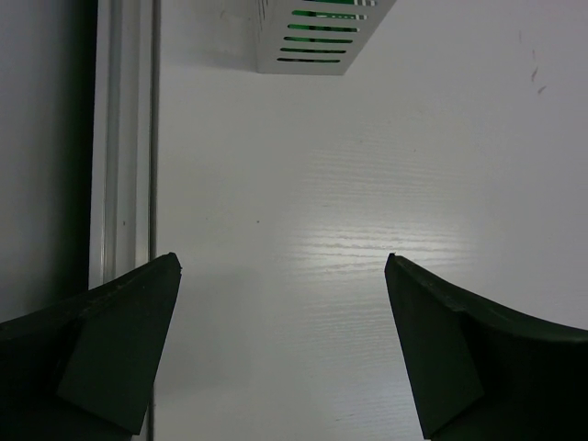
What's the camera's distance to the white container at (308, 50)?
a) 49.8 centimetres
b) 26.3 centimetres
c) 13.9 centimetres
b

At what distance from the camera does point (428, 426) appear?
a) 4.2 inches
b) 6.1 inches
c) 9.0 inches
a

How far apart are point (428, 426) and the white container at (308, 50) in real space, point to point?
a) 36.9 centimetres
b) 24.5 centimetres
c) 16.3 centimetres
b

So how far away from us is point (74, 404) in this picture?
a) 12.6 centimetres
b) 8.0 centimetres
b

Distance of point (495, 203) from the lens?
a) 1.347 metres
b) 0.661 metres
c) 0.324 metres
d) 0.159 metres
c

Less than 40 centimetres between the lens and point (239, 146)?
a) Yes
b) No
a

